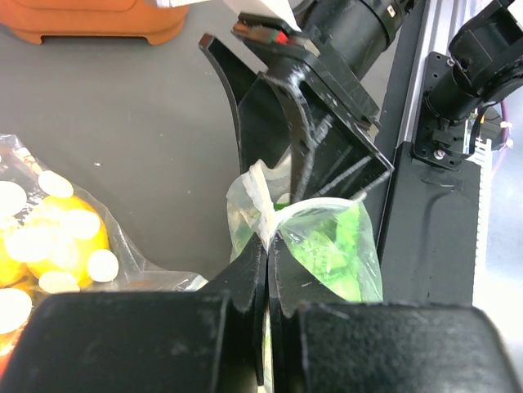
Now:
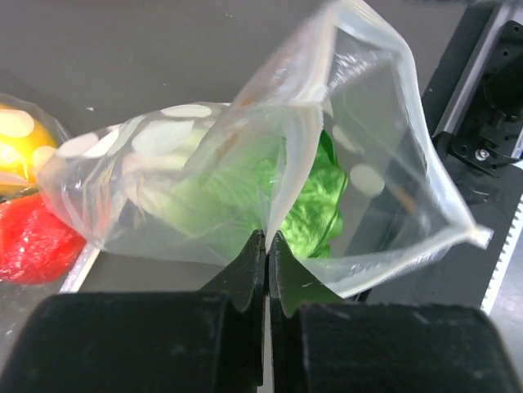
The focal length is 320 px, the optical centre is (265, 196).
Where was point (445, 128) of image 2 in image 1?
[405, 139]
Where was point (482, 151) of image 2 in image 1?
[439, 151]
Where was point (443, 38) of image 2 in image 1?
[385, 71]
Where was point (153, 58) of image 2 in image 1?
[149, 115]
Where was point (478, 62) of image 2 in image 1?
[416, 85]
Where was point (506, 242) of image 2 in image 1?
[478, 224]
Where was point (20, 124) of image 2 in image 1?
[47, 178]
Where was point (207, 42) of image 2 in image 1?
[195, 97]
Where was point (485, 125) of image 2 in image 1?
[436, 131]
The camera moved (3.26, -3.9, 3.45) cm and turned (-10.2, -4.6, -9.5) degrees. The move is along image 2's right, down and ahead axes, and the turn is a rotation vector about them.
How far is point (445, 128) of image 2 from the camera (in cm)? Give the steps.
Same point in image 1: (405, 139)
Lens distortion: small
Corrected for the turn = (405, 139) rotated by (10.2, 4.6, 9.5) degrees = (457, 103)
Shift in y = 103 - 128 = -25 px
Pixels from centre = 103 - 196 = -93 px
Depth = (focal length * move down - pixels from centre * move ahead) / shift = (320 * (-3.9) - (-93) * 3.45) / (-25) = (-1248 - (-320.85)) / (-25) = -927.15 / (-25) = 37.1 cm
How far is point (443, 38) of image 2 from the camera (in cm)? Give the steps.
Same point in image 1: (385, 71)
Lens distortion: small
Corrected for the turn = (385, 71) rotated by (10.2, 4.6, 9.5) degrees = (454, 21)
Shift in y = 21 - 38 = -17 px
Pixels from centre = 21 - 196 = -175 px
Depth = (focal length * move down - pixels from centre * move ahead) / shift = (320 * (-3.9) - (-175) * 3.45) / (-17) = (-1248 - (-603.75)) / (-17) = -644.25 / (-17) = 37.9 cm
